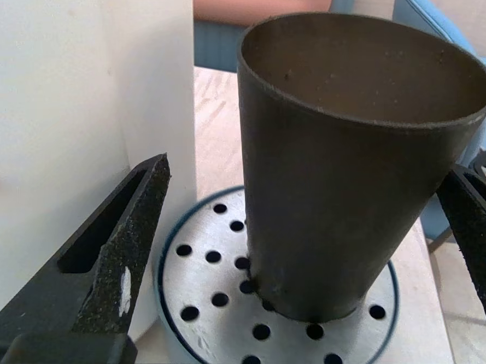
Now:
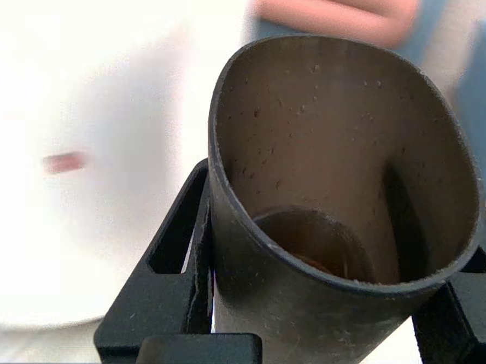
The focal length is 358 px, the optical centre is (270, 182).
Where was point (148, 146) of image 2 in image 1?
[87, 143]
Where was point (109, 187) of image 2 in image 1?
[41, 212]
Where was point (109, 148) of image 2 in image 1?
[29, 154]
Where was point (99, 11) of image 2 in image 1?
out of view
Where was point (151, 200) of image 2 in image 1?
hidden
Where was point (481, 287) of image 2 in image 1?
on the gripper
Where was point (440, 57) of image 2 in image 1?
hidden
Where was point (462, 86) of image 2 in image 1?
hidden
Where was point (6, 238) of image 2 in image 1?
out of view
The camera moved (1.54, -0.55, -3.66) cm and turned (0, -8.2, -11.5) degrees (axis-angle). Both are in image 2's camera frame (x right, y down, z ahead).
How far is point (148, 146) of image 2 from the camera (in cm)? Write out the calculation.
Match in image 1: (87, 143)
Lens distortion: small
Without the rotation = (87, 143) rotated by (0, 8.2, 11.5) degrees = (158, 117)
Shift in y = 117 - 146 = -29 px
Pixels from centre = 117 - 182 = -65 px
Depth = (focal length * move down - pixels from centre * move ahead) / shift = (358 * (-0.55) - (-65) * (-3.66)) / (-29) = (-196.9 - 237.9) / (-29) = -434.8 / (-29) = 15.0 cm
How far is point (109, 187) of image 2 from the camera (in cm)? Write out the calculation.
Match in image 1: (41, 212)
Lens distortion: small
Without the rotation = (41, 212) rotated by (0, 8.2, 11.5) degrees = (106, 172)
Shift in y = 172 - 187 = -15 px
Pixels from centre = 172 - 182 = -10 px
Depth = (focal length * move down - pixels from centre * move ahead) / shift = (358 * (-0.55) - (-10) * (-3.66)) / (-15) = (-196.9 - 36.6) / (-15) = -233.5 / (-15) = 15.6 cm
